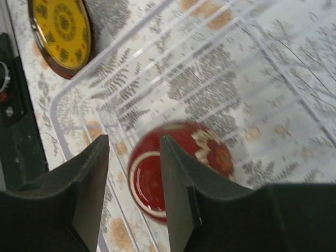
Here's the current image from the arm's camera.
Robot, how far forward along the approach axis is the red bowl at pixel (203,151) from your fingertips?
1.5 in

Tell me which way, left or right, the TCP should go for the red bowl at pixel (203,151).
right

